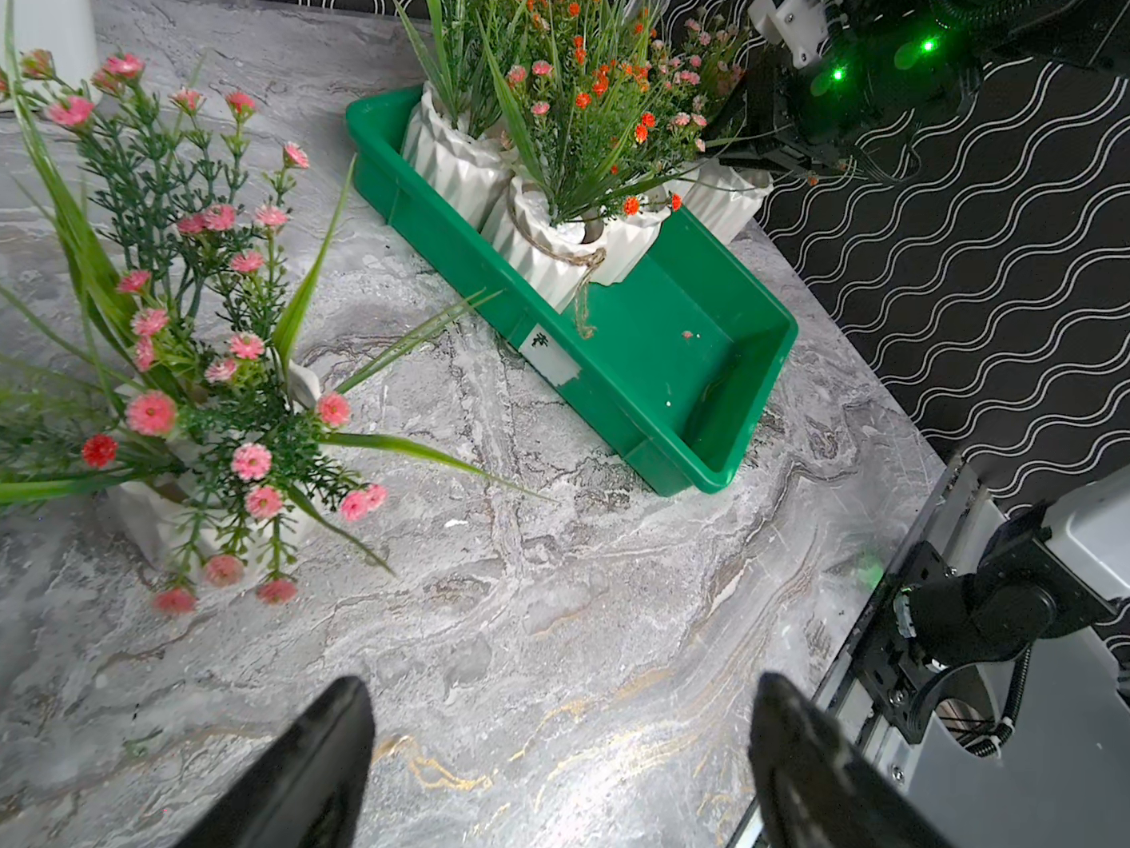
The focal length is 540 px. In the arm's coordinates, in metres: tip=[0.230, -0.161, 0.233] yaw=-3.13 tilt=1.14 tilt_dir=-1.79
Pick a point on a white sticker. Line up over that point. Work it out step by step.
White sticker: at (541, 350)
Going straight down, the gripper lands at: (355, 773)
Offset right in the picture ≈ 0.076 m
Offset up in the picture ≈ 0.253 m
Picture right, in the arm's axes = (cos(yaw), sin(yaw)) = (cos(-3.13), sin(-3.13)) = (-1.000, -0.012)
Picture up, in the arm's axes = (-sin(yaw), cos(yaw)) = (0.012, -1.000)
Move = offset right × picture right + offset up × picture up = 0.076 × (-1.000, -0.012) + 0.253 × (0.012, -1.000) = (-0.073, -0.254) m
Goal = tip + move = (0.230, -0.161) + (-0.073, -0.254) = (0.157, -0.415) m
Distance to move = √((-0.073)² + (-0.254)²) = 0.264 m
Lined up before moving (within 0.02 m)? 0.264 ≥ 0.02, so no
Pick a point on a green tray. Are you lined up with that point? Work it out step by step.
Green tray: at (669, 394)
Going straight down, the gripper lands at: (355, 773)
Offset right in the picture ≈ 0.215 m
Offset up in the picture ≈ 0.278 m
Picture right, in the arm's axes = (cos(yaw), sin(yaw)) = (cos(-3.13), sin(-3.13)) = (-1.000, -0.012)
Picture up, in the arm's axes = (-sin(yaw), cos(yaw)) = (0.012, -1.000)
Move = offset right × picture right + offset up × picture up = 0.215 × (-1.000, -0.012) + 0.278 × (0.012, -1.000) = (-0.212, -0.281) m
Goal = tip + move = (0.230, -0.161) + (-0.212, -0.281) = (0.018, -0.442) m
Distance to move = √((-0.212)² + (-0.281)²) = 0.352 m
Lined up (within 0.02 m)? 0.352 ≥ 0.02, so no
